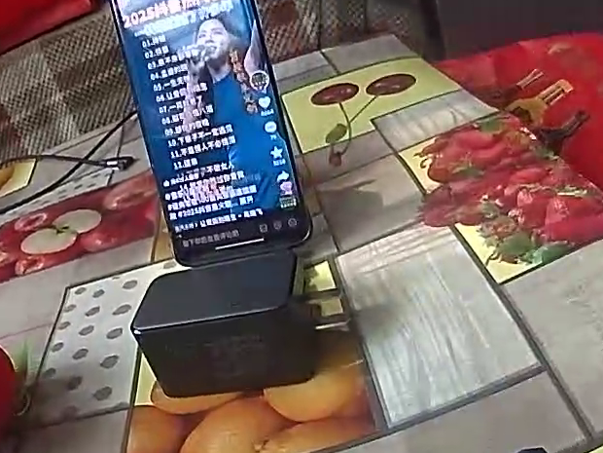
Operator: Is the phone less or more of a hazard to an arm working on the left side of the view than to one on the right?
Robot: More.
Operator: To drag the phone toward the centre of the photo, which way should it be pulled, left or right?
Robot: Right.
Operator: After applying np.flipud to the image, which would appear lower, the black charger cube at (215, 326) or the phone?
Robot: The phone.
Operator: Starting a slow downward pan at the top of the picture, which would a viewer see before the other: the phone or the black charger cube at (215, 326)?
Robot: The phone.
